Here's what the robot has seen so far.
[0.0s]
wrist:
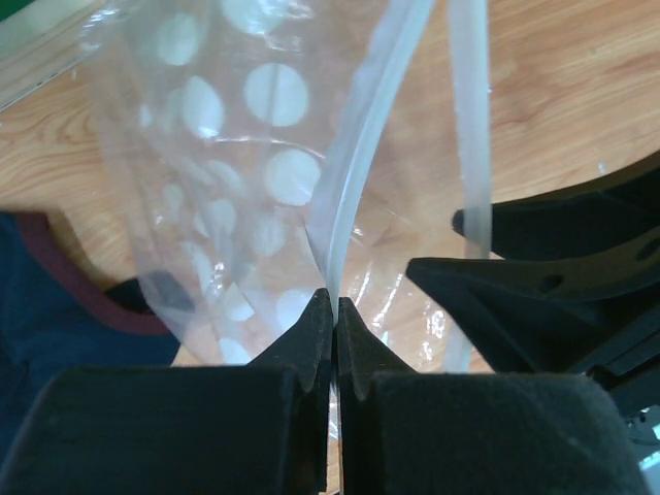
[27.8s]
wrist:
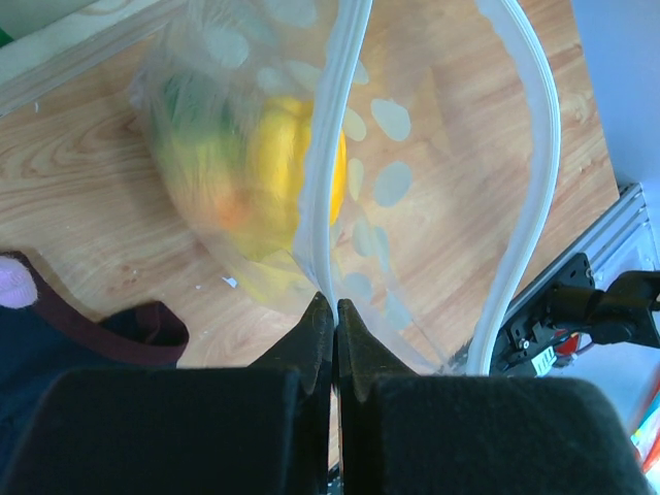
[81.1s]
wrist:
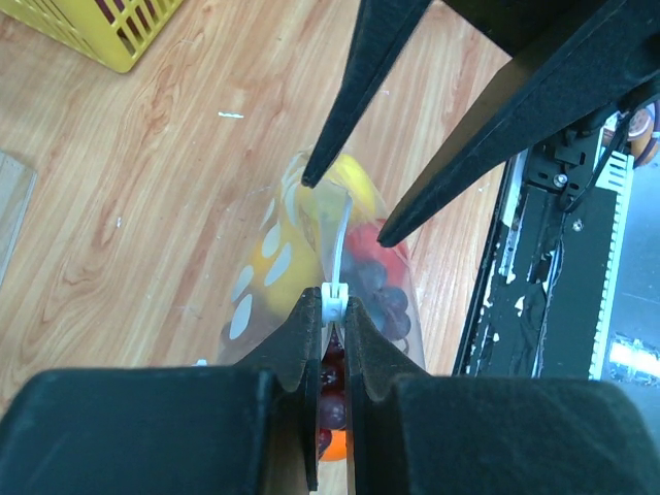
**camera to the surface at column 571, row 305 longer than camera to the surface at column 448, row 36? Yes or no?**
no

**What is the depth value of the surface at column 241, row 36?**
approximately 17.6 inches

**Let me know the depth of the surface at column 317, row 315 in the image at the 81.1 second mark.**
approximately 4.7 inches

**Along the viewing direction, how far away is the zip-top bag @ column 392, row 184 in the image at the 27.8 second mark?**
approximately 17.3 inches

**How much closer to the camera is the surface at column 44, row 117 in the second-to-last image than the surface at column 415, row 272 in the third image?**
4.5 inches

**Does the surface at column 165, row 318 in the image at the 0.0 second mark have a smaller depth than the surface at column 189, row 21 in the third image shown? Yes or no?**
yes

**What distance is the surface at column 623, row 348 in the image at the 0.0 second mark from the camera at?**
approximately 4.5 inches

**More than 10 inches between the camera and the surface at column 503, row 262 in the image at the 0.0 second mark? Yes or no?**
no

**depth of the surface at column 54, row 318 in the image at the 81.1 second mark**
approximately 14.4 inches

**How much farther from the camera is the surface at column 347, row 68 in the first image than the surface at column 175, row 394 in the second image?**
11.0 inches

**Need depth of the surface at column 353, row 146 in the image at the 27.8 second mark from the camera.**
approximately 16.3 inches

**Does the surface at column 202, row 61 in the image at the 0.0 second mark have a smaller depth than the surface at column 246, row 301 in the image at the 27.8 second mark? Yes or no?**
yes

